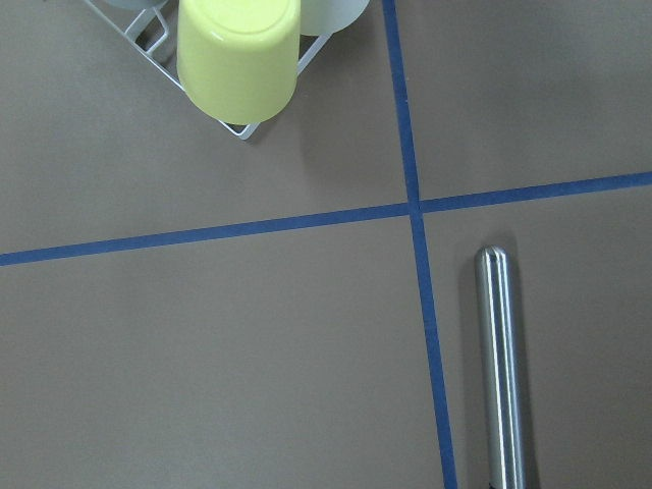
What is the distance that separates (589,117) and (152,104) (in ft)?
1.14

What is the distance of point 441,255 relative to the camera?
366mm

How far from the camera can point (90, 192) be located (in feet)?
1.32

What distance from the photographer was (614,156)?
1.157 feet

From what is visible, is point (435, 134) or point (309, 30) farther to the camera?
point (435, 134)

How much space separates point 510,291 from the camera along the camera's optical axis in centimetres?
34.8

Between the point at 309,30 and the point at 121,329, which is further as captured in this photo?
the point at 121,329

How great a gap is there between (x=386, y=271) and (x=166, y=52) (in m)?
0.25

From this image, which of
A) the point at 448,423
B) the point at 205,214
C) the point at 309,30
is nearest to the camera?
the point at 309,30

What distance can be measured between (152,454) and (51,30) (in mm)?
372

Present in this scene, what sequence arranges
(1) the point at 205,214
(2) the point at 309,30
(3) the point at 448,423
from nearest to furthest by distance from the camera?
(2) the point at 309,30 → (3) the point at 448,423 → (1) the point at 205,214

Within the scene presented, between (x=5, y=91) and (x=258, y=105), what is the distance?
278mm

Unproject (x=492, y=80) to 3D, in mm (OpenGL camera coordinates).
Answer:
(128, 128, -364)

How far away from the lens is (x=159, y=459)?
0.39m

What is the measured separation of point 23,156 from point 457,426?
0.42m

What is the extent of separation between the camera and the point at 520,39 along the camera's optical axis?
0.36 meters

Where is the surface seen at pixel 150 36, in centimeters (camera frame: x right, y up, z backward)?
(-14.6, 17.5, -39.2)

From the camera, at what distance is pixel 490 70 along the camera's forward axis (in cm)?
36.4

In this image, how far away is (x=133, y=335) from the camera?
395mm

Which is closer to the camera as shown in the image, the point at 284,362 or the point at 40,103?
the point at 284,362

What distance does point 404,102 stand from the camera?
1.219 ft

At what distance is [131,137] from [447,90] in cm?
26.1

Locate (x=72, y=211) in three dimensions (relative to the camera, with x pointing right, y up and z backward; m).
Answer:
(-0.216, 0.031, -0.403)
